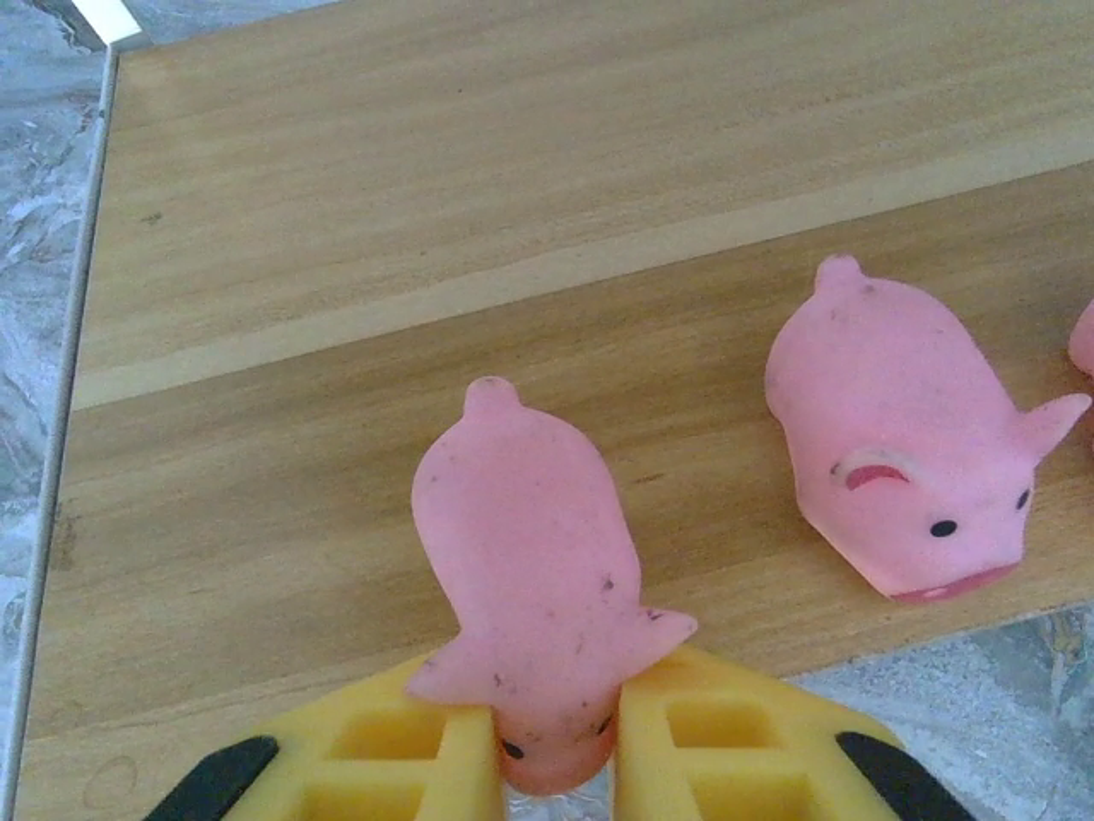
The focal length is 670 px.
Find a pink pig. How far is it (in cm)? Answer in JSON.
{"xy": [917, 457], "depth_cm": 8.3}
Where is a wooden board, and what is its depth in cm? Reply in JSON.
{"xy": [344, 235], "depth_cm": 14.6}
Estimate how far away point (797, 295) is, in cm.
12.7
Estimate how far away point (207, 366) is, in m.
0.134
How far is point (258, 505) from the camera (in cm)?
11.9
